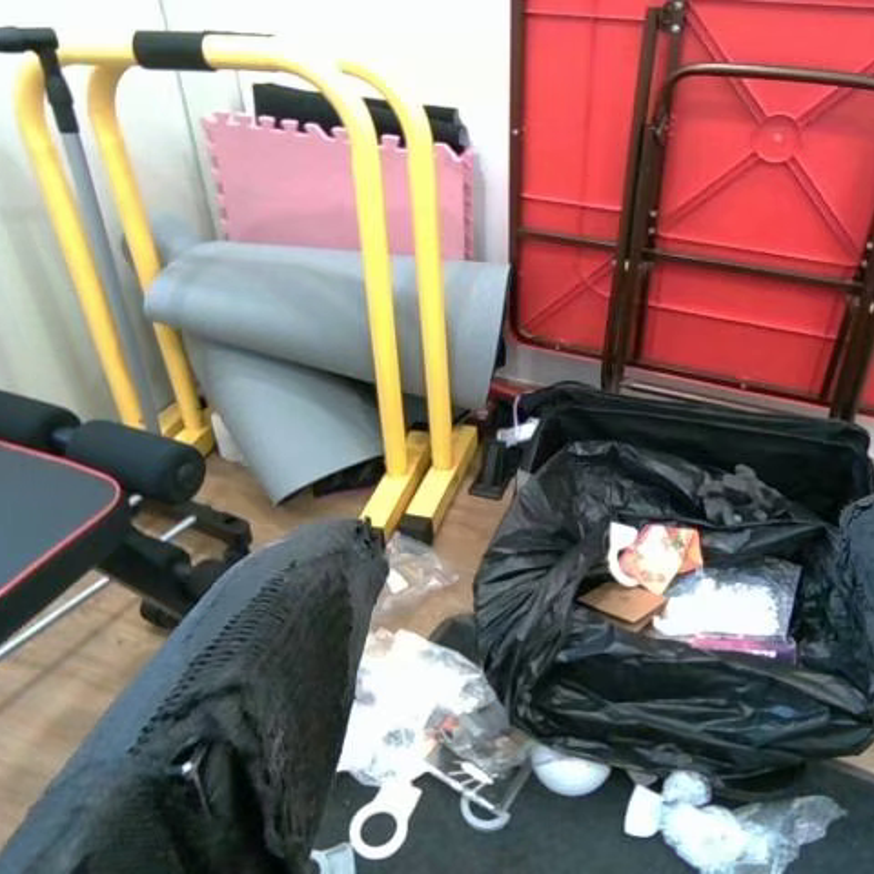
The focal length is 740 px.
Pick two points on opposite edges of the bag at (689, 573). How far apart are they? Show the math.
True span ≈ 49.1 cm
Edge pixels: (662, 771), (712, 409)
Apparent span = √((712 - 662)² + (771 - 409)²) = 365 px
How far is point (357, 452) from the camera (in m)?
1.32
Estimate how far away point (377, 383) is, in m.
1.24
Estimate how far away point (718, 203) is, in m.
1.20
